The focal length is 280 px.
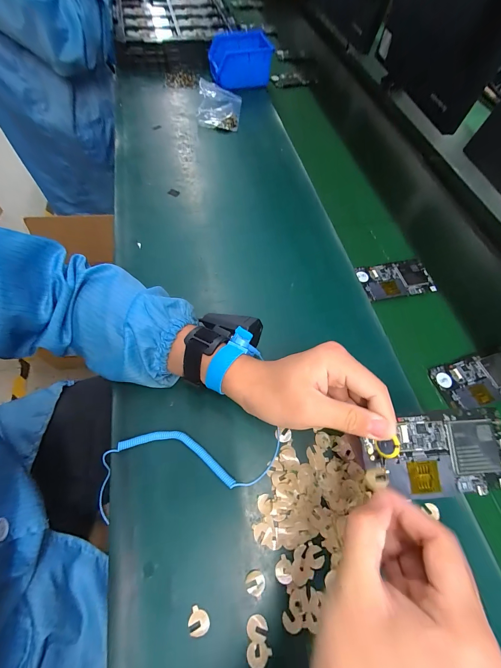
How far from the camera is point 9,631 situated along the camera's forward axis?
29.3 centimetres

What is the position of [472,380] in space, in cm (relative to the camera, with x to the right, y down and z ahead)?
(29.3, 6.1, 36.6)

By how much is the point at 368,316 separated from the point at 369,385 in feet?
0.645

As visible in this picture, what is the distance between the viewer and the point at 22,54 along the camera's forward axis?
64.4 cm

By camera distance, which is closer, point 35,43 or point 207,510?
point 207,510

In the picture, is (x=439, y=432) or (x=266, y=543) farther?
(x=266, y=543)

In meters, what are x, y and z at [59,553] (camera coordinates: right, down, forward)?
(-0.244, 0.280, 0.354)

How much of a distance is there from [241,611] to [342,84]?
1119 millimetres

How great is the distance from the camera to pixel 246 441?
310 mm

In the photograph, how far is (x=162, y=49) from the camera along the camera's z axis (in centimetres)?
62.8

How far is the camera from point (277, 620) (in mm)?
243

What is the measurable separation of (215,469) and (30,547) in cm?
21.9

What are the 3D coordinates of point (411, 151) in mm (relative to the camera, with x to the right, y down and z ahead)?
(572, -648, 983)

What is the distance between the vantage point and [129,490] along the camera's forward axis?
28.1cm

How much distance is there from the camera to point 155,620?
0.238 m

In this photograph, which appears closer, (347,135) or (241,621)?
(241,621)

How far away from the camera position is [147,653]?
22.8 centimetres

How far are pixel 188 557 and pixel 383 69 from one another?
113.4 cm

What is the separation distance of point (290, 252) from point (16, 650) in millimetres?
585

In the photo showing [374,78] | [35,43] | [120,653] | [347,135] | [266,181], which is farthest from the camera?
[347,135]

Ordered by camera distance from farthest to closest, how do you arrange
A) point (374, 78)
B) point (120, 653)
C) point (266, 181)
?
point (374, 78) > point (266, 181) > point (120, 653)

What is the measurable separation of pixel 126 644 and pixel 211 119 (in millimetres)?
798

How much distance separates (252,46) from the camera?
62.2cm
